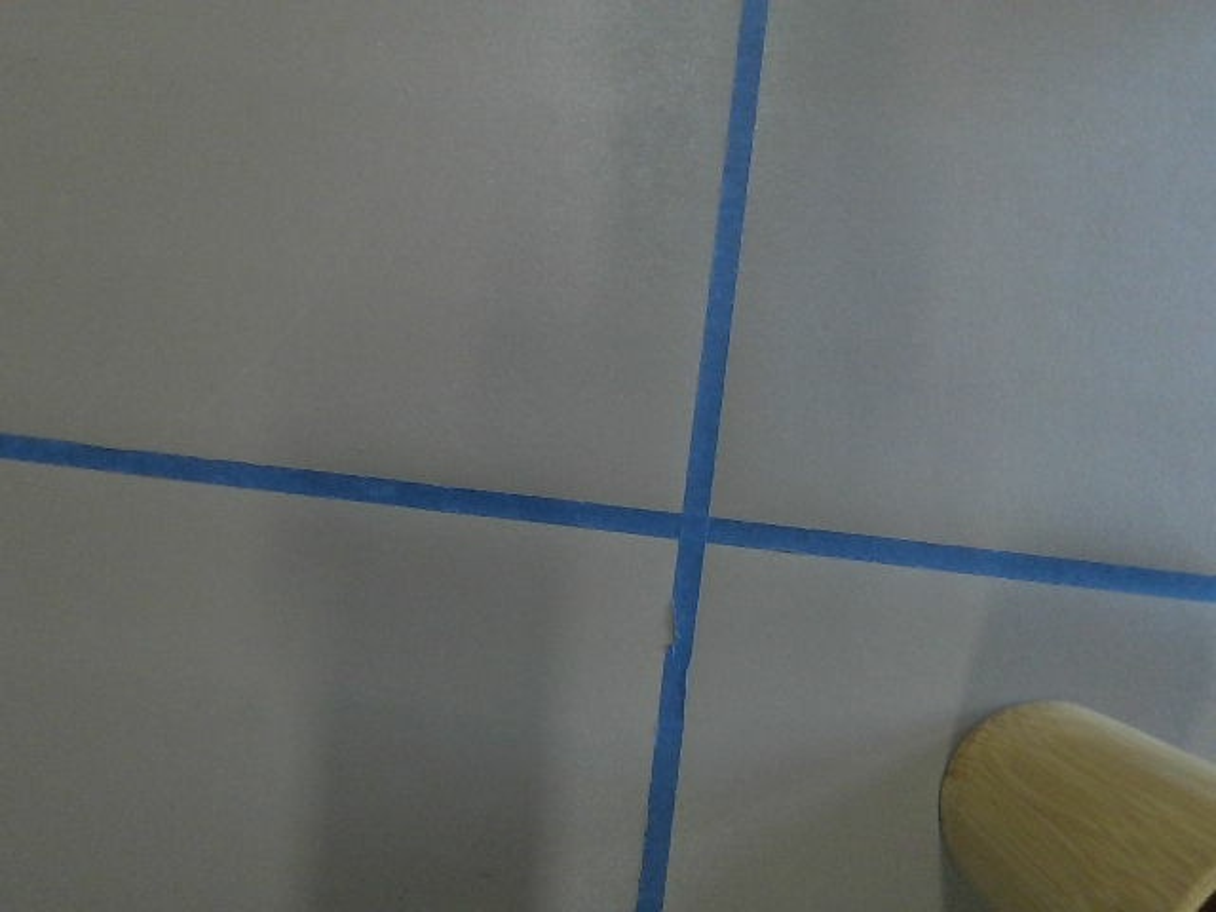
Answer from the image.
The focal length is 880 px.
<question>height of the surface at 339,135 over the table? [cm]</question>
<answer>0.0 cm</answer>
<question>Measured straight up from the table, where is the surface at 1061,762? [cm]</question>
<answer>3.4 cm</answer>
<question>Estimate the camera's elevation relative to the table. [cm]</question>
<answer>33.5 cm</answer>
